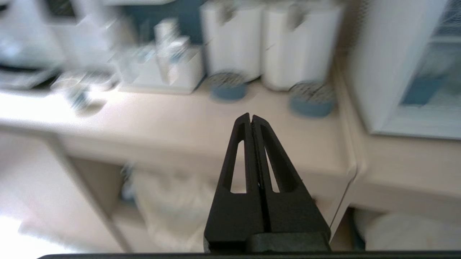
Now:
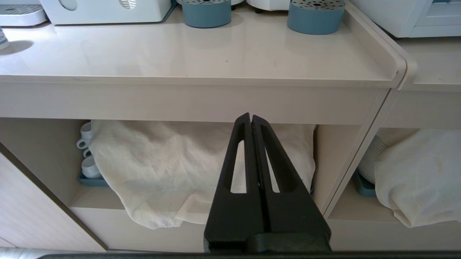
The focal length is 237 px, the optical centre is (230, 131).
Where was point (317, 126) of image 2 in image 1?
hidden
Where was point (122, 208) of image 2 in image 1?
[147, 228]
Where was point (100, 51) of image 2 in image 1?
[144, 118]
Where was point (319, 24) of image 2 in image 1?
[309, 111]
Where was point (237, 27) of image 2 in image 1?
[250, 101]
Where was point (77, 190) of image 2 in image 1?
[116, 207]
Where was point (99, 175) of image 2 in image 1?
[132, 198]
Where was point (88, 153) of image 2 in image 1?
[127, 179]
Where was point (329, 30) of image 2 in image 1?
[318, 116]
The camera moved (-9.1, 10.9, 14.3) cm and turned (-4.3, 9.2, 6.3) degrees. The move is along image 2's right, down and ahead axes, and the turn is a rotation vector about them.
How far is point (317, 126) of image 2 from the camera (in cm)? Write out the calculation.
Same point in image 1: hidden, so can't triangulate
Depth by eye ~ 72.4 cm
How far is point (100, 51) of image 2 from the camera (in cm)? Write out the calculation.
Same point in image 1: (144, 118)
Lens distortion: small
Corrected for the turn = (144, 118) rotated by (4.3, -9.2, -6.3) degrees = (95, 111)
Disparity in y = 111 - 51 = 60 px
Pixels from centre = 111 - 131 = -20 px
Depth = (focal length * move down - pixels from centre * move ahead) / disparity = (237 * 10.9 - (-20) * 14.3) / 60 = (2583.3 - (-286)) / 60 = 2869.3 / 60 = 47.8 cm
